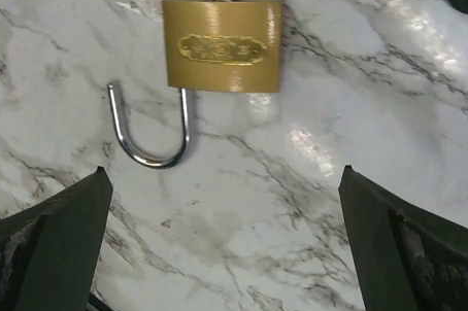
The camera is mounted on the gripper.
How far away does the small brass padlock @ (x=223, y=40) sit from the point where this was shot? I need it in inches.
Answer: 8.6 inches
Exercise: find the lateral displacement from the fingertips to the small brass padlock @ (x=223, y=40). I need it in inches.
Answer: left 0.1 inches
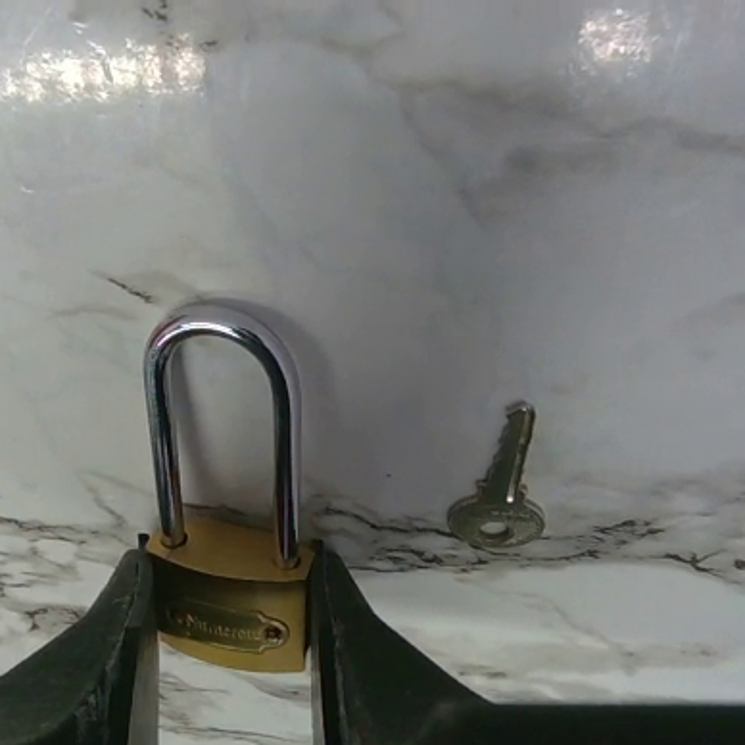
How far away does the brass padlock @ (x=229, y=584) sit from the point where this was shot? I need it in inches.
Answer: 5.2 inches
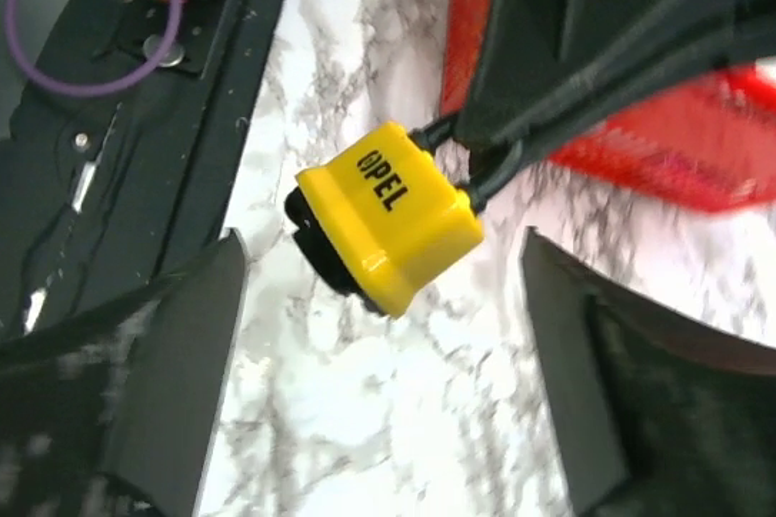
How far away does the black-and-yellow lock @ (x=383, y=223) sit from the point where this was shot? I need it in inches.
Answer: 5.5 inches
